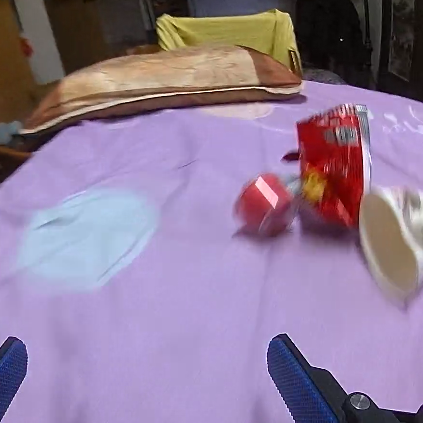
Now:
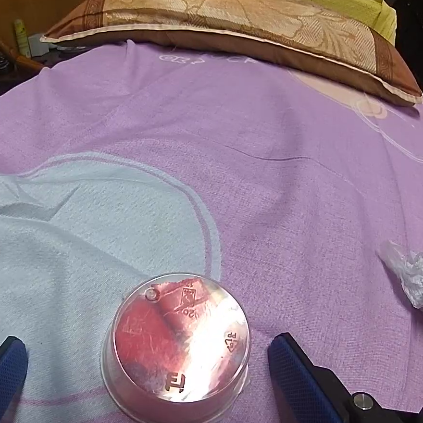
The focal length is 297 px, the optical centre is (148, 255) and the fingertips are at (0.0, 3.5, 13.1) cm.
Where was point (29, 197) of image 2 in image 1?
[60, 215]
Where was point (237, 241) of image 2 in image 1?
[161, 208]
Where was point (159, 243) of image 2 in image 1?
[127, 218]
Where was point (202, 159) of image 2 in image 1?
[142, 178]
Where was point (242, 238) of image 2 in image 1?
[163, 206]
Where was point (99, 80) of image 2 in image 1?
[75, 152]
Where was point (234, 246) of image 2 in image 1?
[160, 211]
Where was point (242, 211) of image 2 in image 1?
[163, 195]
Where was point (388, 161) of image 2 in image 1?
[261, 142]
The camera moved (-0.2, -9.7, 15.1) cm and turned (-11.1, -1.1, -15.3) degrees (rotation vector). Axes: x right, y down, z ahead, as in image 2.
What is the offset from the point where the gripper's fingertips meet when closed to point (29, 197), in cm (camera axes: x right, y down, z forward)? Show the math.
Same point in image 1: (60, 215)
Lens distortion: large, but it has little effect on this depth
Corrected for the turn = (60, 215) rotated by (11.1, 1.1, 15.3) degrees = (84, 132)
Parallax in y = 132 - 197 = -65 px
Pixels from centre = 132 - 255 = -123 px
Depth = (focal length * move down - pixels from centre * move ahead) / parallax = (297 * (-9.7) - (-123) * 15.1) / (-65) = (-2880.9 - (-1857.3)) / (-65) = -1023.6 / (-65) = 15.7 cm
Right of the camera ≈ -6.8 cm
Down from the camera ≈ -3.3 cm
Offset = (right, down, depth) - fingertips = (-6.8, -3.3, 15.7) - (0.0, 3.5, 13.1) = (-6.8, -6.8, 2.6) cm
Between the fingers? no
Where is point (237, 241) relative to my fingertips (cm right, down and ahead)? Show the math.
Same point in image 1: (161, 208)
Lens distortion: small
Corrected for the turn = (161, 208) rotated by (11.1, 1.1, 15.3) degrees = (188, 153)
Parallax in y = 153 - 241 = -88 px
Pixels from centre = 153 - 255 = -102 px
Depth = (focal length * move down - pixels from centre * move ahead) / parallax = (297 * (-9.7) - (-102) * 15.1) / (-88) = (-2880.9 - (-1540.2)) / (-88) = -1340.7 / (-88) = 15.2 cm
Right of the camera ≈ 4.7 cm
Down from the camera ≈ -0.8 cm
Offset = (right, down, depth) - fingertips = (4.7, -0.8, 15.2) - (0.0, 3.5, 13.1) = (4.7, -4.3, 2.1) cm
Between the fingers? no
